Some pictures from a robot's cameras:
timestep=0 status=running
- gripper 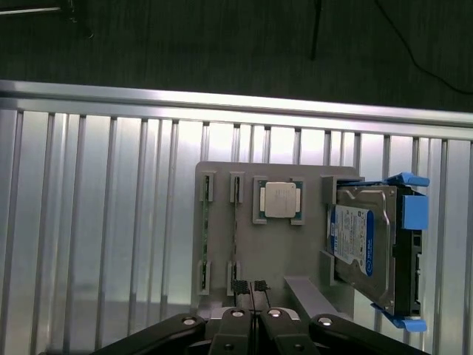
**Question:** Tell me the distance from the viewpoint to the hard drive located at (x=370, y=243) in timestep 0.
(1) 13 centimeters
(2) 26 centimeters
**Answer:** 2

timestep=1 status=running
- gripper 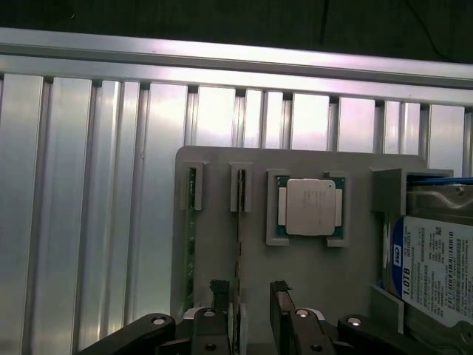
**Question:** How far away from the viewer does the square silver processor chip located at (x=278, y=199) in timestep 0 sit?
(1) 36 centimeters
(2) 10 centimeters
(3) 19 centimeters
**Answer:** 1

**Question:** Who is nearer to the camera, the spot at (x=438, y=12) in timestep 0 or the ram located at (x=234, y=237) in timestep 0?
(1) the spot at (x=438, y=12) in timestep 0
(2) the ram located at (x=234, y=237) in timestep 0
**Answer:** 2

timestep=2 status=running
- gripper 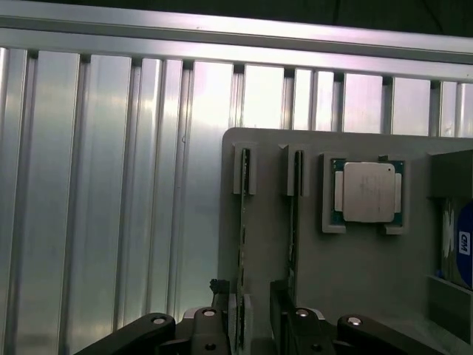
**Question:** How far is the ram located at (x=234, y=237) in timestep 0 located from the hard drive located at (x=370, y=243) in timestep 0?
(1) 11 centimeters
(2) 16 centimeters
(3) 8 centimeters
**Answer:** 2

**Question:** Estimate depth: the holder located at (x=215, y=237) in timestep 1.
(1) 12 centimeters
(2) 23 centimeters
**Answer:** 2

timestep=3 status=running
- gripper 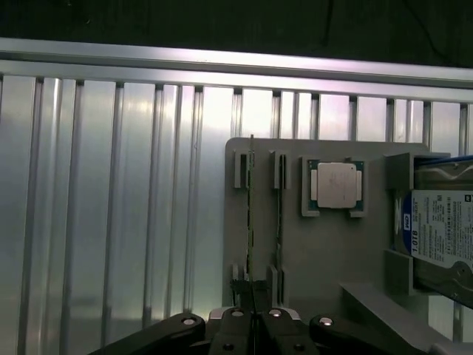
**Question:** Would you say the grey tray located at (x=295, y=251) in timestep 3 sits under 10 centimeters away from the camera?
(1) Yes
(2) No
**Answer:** 2

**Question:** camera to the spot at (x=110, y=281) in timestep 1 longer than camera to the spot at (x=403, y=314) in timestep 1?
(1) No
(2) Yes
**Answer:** 2

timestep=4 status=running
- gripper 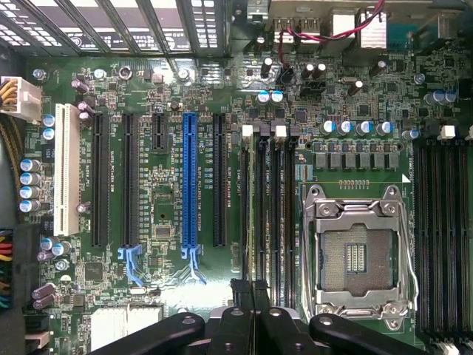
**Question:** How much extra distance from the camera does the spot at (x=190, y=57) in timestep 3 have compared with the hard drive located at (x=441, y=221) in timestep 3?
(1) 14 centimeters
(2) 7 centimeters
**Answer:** 2

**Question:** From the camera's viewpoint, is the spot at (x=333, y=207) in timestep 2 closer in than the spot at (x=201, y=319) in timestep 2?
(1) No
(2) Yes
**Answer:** 1

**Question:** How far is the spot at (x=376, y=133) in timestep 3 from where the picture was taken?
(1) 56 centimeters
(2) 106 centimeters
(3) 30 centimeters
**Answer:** 3

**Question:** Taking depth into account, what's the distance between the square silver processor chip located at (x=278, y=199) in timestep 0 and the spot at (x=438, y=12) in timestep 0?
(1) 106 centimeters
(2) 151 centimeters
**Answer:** 2

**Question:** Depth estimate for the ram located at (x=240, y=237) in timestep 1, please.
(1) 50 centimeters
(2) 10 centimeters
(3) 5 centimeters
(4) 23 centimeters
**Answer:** 4

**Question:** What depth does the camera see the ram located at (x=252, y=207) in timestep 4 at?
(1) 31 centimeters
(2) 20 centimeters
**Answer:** 2

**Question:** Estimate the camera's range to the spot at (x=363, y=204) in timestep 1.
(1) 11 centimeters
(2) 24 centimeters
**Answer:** 2

